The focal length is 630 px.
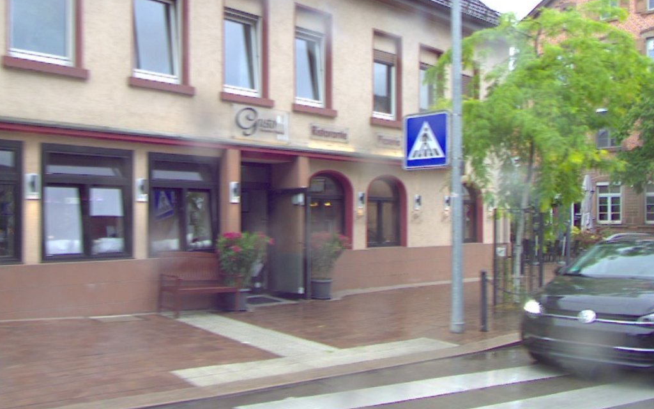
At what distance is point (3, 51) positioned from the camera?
807 centimetres

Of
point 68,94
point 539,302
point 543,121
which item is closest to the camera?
point 539,302

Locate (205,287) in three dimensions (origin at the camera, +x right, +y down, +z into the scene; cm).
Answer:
(-208, 137, 1051)

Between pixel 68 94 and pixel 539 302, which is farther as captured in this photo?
pixel 68 94

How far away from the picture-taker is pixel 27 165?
8287 mm

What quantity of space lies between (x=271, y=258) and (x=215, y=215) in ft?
6.47

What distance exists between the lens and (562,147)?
31.7 feet

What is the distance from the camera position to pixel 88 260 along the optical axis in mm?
8867

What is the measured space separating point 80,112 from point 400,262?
28.6 feet

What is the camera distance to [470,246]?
1780cm

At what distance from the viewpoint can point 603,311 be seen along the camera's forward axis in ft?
22.0

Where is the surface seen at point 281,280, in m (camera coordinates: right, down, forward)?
(-0.92, 1.45, 12.39)

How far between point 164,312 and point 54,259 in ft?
6.74

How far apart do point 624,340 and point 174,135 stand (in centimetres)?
673

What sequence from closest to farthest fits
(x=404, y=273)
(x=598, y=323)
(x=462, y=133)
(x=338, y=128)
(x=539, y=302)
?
(x=598, y=323), (x=539, y=302), (x=462, y=133), (x=338, y=128), (x=404, y=273)

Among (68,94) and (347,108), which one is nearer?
(68,94)

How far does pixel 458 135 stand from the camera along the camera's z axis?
11752mm

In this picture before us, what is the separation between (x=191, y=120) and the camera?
1058 centimetres

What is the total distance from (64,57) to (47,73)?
559 millimetres

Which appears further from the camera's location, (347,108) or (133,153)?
(347,108)

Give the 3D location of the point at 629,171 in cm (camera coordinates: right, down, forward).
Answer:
(1274, -133, 2956)

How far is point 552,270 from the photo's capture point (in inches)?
275

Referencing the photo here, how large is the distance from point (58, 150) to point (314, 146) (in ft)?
17.7
